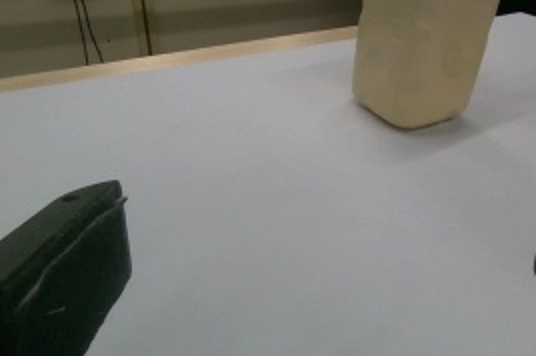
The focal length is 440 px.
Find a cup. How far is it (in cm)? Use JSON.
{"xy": [425, 41], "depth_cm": 30.3}
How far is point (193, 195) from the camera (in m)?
0.28
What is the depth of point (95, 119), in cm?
34.8
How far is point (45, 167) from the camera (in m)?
0.29
